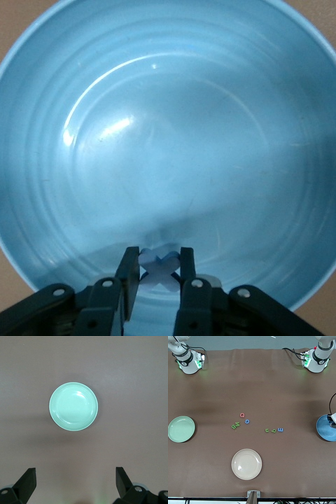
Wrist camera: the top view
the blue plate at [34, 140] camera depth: 15.6 cm
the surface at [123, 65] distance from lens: 14.7 cm
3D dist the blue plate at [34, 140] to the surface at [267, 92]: 13.3 cm
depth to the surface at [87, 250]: 17.4 cm
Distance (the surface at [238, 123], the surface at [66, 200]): 11.3 cm
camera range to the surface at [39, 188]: 16.4 cm
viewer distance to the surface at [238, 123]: 15.1 cm
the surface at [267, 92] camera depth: 14.5 cm
